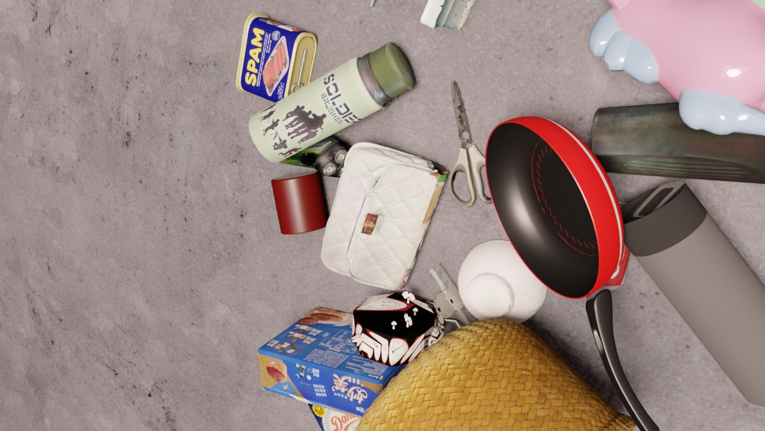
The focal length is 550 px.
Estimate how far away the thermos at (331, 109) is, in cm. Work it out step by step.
Opposite edges: (253, 143), (409, 62)
Actual size across the line of sight ≈ 24.0 cm
Size in pixels = √((409 - 253)² + (143 - 62)²) = 176 px
Depth = focal length × actual size / size in pixels = 550 × 24.0 / 176 = 75.0 cm
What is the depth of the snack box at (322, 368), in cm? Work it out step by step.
Opposite edges: (277, 334), (363, 415)
Actual size across the line of sight ≈ 17.4 cm
Size in pixels = √((363 - 277)² + (415 - 334)²) = 118 px
Depth = focal length × actual size / size in pixels = 550 × 17.4 / 118 = 81.1 cm
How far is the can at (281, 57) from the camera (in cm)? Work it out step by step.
Opposite edges: (283, 23), (268, 100)
Actual size across the line of sight ≈ 11.5 cm
Size in pixels = √((283 - 268)² + (100 - 23)²) = 78 px
Depth = focal length × actual size / size in pixels = 550 × 11.5 / 78 = 81.1 cm
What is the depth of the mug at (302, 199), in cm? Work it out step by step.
Opposite edges: (294, 173), (306, 232)
Actual size across the line of sight ≈ 9.2 cm
Size in pixels = √((306 - 294)² + (232 - 173)²) = 60 px
Depth = focal length × actual size / size in pixels = 550 × 9.2 / 60 = 84.3 cm
